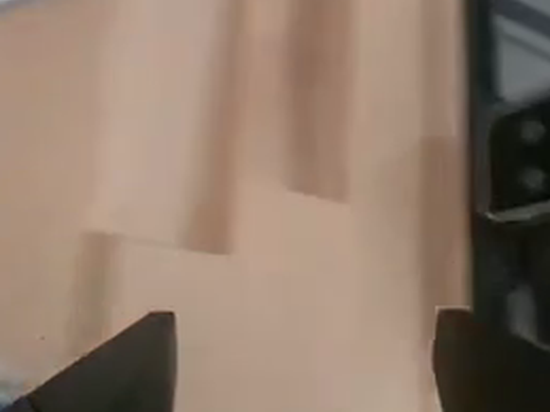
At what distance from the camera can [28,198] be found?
7.27 inches

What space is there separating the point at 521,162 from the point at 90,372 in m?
0.205

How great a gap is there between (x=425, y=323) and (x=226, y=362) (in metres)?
0.078

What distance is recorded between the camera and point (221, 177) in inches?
8.51

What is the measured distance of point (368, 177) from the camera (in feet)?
0.805

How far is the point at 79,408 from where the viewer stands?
6.9cm

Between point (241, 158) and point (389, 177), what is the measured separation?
0.197ft

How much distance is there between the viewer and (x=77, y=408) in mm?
69

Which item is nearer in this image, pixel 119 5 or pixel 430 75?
pixel 119 5

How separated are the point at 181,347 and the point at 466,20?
188 mm

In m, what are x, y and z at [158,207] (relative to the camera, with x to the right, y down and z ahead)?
(-0.035, 0.000, 0.203)

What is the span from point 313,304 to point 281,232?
2.5 centimetres

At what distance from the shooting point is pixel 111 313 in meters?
0.188

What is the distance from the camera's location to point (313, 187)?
0.763 feet

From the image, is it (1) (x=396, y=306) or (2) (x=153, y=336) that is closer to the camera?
(2) (x=153, y=336)

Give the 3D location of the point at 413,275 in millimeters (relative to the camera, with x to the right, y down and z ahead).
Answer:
(48, 24, 244)

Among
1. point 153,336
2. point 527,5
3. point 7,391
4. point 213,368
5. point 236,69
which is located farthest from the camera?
point 527,5

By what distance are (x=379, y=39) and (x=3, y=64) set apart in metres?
0.140

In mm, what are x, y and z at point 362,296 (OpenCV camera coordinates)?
(29, 30, 231)

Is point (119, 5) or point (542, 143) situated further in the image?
point (542, 143)

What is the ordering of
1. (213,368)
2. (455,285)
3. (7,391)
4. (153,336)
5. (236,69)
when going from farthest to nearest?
(455,285) → (236,69) → (213,368) → (7,391) → (153,336)

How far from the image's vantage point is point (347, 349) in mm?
223

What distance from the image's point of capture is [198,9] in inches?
8.96
